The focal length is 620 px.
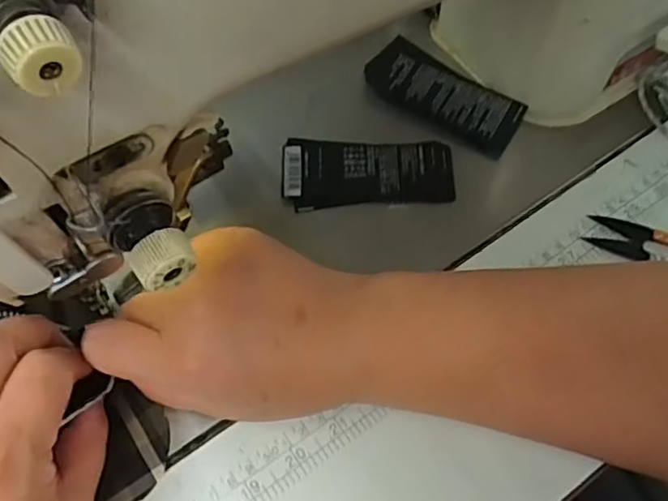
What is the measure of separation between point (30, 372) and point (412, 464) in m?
0.169

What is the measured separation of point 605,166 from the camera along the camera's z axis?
1.181ft

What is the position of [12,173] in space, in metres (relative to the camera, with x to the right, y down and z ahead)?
(-0.089, -0.021, 0.171)

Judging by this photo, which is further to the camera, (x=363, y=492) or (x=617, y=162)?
(x=617, y=162)

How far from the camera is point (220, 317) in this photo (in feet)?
0.800

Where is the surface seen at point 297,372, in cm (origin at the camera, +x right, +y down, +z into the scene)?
(-1.5, 5.1, 25.7)

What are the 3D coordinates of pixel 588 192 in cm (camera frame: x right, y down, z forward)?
(14.6, -3.3, 35.4)

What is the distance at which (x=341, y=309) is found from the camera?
271 mm

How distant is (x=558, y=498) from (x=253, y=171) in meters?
0.234

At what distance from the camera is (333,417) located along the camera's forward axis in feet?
0.988

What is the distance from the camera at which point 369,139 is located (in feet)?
1.211

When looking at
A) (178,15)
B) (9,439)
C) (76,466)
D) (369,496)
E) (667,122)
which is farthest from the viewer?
(667,122)

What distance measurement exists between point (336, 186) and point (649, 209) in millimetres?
177

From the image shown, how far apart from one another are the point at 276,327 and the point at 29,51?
15.7 cm

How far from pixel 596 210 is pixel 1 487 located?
1.031 ft

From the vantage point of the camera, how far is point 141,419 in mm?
298

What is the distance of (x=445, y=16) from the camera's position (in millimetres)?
392

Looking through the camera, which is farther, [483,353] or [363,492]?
[363,492]

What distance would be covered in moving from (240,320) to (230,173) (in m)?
0.139

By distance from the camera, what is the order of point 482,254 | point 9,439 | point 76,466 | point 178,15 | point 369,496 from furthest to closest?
point 482,254, point 369,496, point 76,466, point 9,439, point 178,15

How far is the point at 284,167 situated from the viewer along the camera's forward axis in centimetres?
35.7

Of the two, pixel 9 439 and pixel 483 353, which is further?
pixel 483 353

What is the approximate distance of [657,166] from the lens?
360 mm
